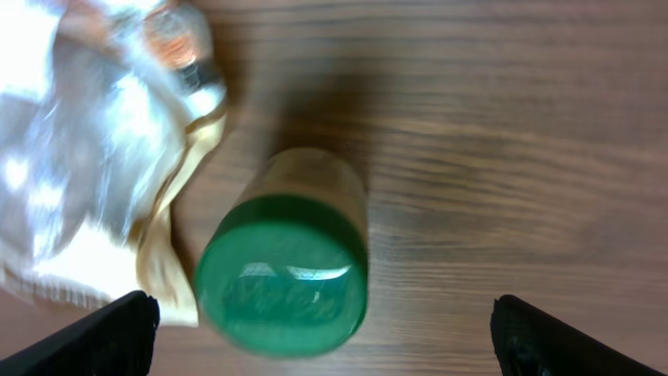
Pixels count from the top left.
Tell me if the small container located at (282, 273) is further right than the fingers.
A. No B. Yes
A
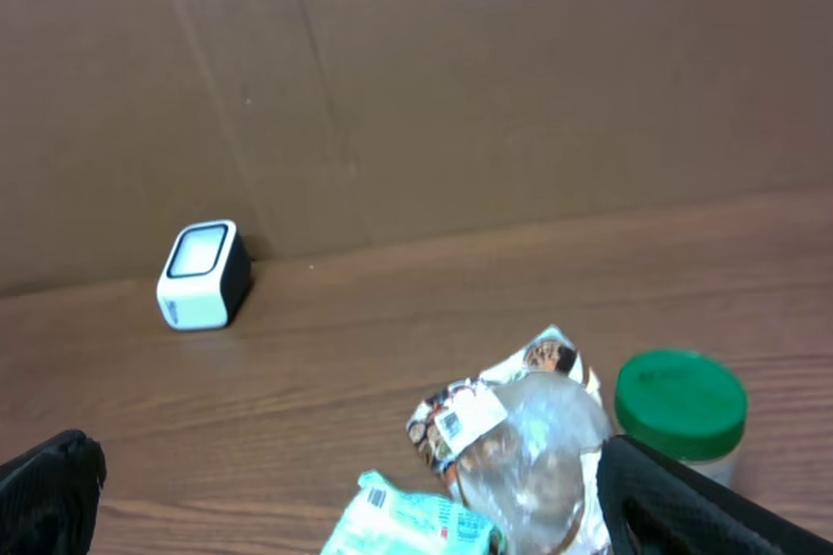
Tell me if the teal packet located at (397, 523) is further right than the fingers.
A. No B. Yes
B
